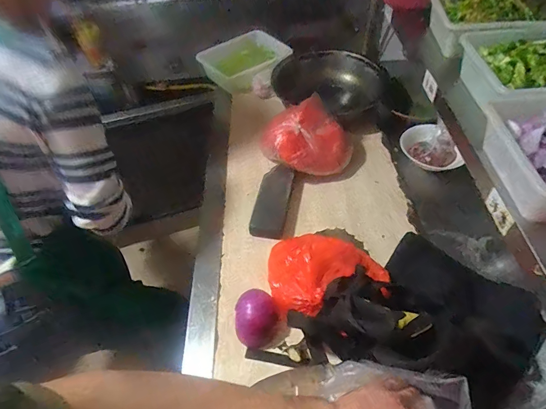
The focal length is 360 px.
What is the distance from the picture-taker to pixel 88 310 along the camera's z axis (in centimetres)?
78.8

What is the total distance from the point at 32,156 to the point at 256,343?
506 mm

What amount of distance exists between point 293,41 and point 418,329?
5.881ft

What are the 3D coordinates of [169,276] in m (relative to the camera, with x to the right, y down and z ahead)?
(-0.525, 0.367, 1.842)

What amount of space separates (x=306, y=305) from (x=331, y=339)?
75mm

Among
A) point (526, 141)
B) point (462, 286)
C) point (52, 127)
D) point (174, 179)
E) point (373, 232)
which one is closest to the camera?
point (526, 141)

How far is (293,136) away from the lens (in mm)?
829

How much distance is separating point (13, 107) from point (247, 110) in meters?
0.667

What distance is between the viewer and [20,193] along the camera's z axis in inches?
24.92

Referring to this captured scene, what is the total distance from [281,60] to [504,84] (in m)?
0.703

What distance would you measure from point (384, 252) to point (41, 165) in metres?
0.680

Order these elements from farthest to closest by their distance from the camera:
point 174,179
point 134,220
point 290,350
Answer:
point 134,220, point 174,179, point 290,350

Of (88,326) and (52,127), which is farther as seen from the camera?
(88,326)

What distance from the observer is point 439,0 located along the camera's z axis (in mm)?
789

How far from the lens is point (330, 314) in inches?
23.01

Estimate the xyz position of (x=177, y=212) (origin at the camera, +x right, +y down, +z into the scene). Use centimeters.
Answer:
(-43.6, 3.6, 165.7)

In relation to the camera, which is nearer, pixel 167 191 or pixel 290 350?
pixel 290 350

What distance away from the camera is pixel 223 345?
67.1 centimetres

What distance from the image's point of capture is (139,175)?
1.450m

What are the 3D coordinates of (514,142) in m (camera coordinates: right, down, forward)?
(0.343, -0.089, 0.515)

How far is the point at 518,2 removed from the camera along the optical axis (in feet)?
2.392

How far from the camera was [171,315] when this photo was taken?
93.3 cm

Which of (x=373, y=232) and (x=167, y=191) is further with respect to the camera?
(x=167, y=191)
